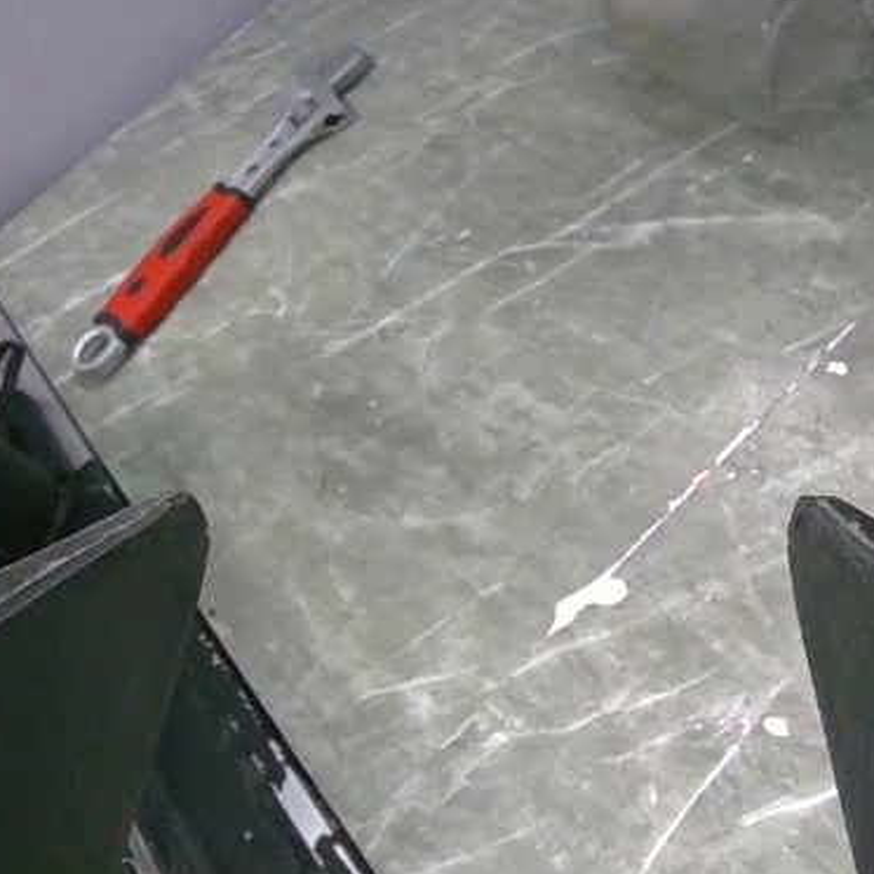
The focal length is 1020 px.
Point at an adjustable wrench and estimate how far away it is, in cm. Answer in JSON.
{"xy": [320, 113], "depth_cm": 59.9}
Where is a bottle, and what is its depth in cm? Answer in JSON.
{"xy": [734, 17], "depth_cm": 44.5}
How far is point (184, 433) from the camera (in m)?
0.511
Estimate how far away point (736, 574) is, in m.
0.370
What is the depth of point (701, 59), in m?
0.467
